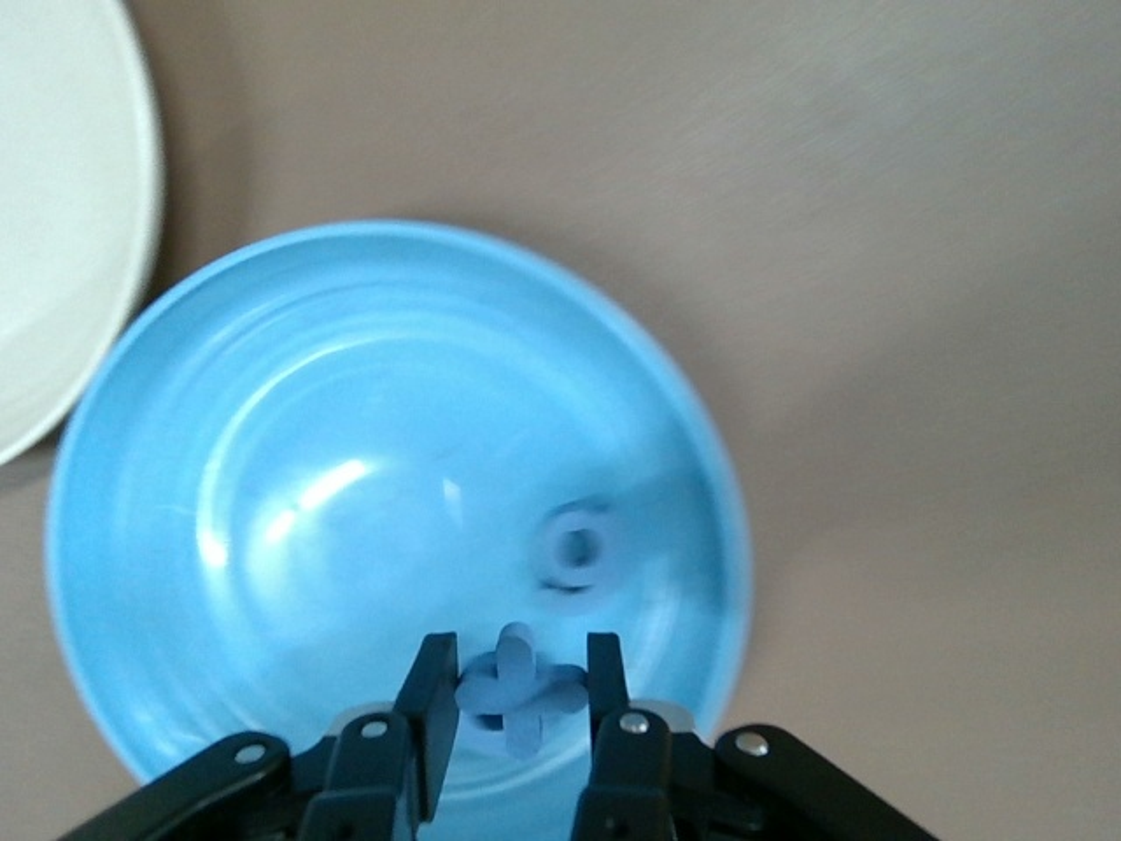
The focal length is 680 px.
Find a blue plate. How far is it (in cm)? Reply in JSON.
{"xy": [263, 526], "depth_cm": 21.6}
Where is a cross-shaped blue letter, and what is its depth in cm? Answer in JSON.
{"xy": [524, 685], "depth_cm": 16.0}
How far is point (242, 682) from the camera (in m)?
0.22
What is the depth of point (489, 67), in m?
0.20
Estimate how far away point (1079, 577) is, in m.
0.20
